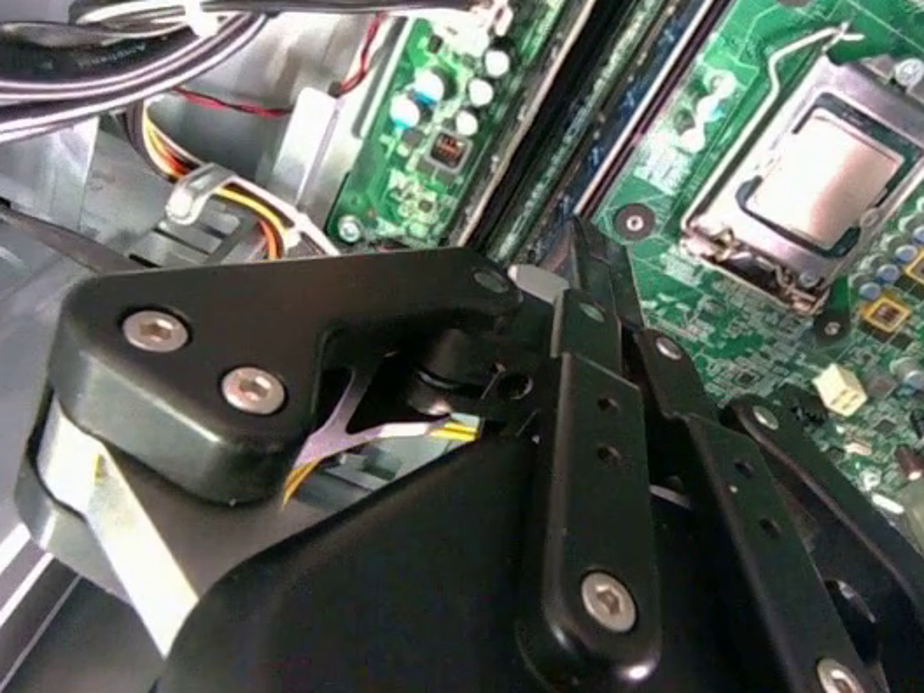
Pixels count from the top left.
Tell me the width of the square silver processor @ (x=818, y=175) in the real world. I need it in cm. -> approx. 6.7cm
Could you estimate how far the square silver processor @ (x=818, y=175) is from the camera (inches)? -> approx. 7.5in
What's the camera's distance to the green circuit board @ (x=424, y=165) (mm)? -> approx. 199mm
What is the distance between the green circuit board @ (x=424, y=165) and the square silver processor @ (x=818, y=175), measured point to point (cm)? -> approx. 11.0cm
